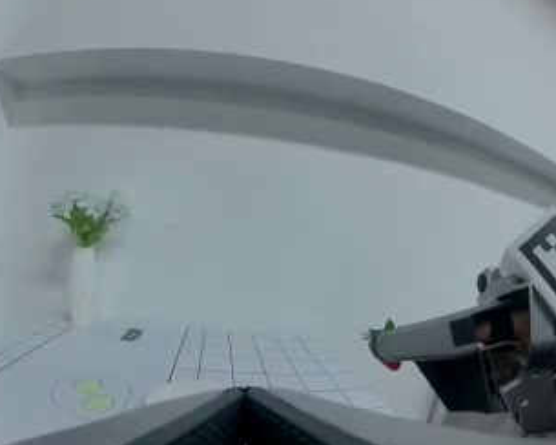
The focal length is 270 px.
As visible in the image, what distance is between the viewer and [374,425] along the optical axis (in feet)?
0.224

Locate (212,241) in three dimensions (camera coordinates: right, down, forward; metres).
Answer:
(-0.182, 0.051, 0.747)

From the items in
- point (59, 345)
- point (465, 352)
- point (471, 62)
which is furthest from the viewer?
point (471, 62)

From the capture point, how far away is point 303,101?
0.842 m

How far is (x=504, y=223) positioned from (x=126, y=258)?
4.678 ft

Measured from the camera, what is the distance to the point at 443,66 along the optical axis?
788 mm

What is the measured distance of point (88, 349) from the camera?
0.457 meters

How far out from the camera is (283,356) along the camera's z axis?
1.947 ft

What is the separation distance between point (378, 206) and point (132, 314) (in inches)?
32.14

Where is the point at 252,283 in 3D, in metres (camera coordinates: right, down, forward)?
(-0.072, 0.173, 0.763)

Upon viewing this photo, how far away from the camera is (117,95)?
0.716m

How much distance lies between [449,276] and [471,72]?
72.4cm

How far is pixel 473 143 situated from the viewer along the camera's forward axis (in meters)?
0.986

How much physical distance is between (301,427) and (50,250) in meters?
0.872

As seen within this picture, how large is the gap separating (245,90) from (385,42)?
1.445 ft

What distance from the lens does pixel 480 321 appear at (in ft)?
0.576

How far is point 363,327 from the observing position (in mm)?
832

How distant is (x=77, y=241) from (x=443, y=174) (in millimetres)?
1192

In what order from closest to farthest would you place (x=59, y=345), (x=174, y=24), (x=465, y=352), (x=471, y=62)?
1. (x=465, y=352)
2. (x=59, y=345)
3. (x=174, y=24)
4. (x=471, y=62)

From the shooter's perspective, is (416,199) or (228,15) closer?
(228,15)

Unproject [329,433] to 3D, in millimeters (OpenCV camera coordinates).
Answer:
(16, 60, 65)

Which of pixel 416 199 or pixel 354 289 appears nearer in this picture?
pixel 354 289

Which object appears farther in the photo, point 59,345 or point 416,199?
point 416,199
